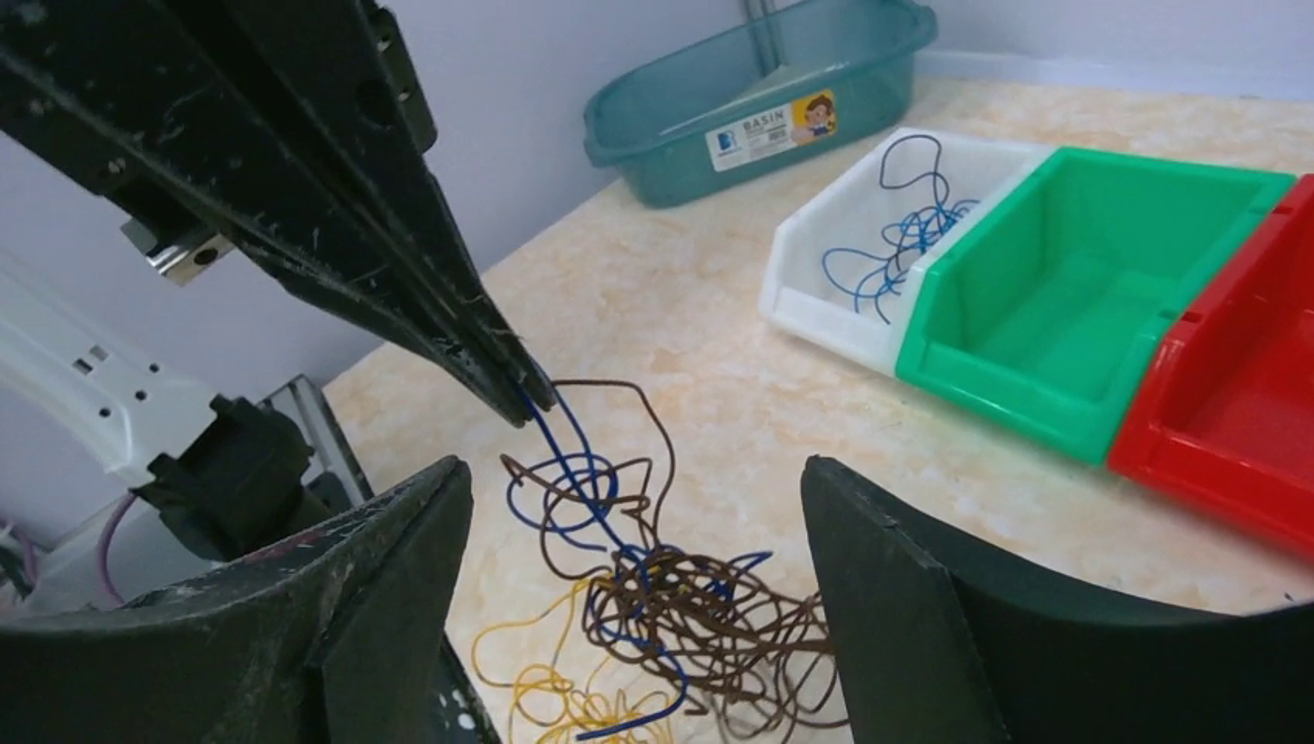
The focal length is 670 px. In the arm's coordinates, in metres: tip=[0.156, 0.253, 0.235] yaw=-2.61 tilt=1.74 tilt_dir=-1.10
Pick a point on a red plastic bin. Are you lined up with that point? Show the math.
Red plastic bin: pixel (1238, 396)
Spot straight below the gripper: below the image
Error right in the image ≈ 0.253 m
Error up in the image ≈ 0.160 m
Image right, in the arm's axes = (cos(yaw), sin(yaw)) = (cos(-2.61), sin(-2.61)) = (-0.862, -0.507)
Image up, in the arm's axes = (-sin(yaw), cos(yaw)) = (0.507, -0.862)
Move = error right × image right + error up × image up = 0.253 × (-0.862, -0.507) + 0.160 × (0.507, -0.862) = (-0.137, -0.266) m
Target = tip + move = (0.156, 0.253) + (-0.137, -0.266) = (0.019, -0.013) m
Distance to move = √((-0.137)² + (-0.266)²) = 0.299 m
Lined up (within 0.02 m)? 0.299 ≥ 0.02, so no
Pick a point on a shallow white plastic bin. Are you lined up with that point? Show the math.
Shallow white plastic bin: pixel (842, 220)
Spot straight below the gripper: below the image
Error right in the image ≈ 0.094 m
Error up in the image ≈ 0.351 m
Image right, in the arm's axes = (cos(yaw), sin(yaw)) = (cos(-2.61), sin(-2.61)) = (-0.862, -0.507)
Image up, in the arm's axes = (-sin(yaw), cos(yaw)) = (0.507, -0.862)
Move = error right × image right + error up × image up = 0.094 × (-0.862, -0.507) + 0.351 × (0.507, -0.862) = (0.097, -0.350) m
Target = tip + move = (0.156, 0.253) + (0.097, -0.350) = (0.253, -0.097) m
Distance to move = √(0.097² + (-0.350)²) = 0.363 m
Lined up (within 0.02 m)? 0.363 ≥ 0.02, so no
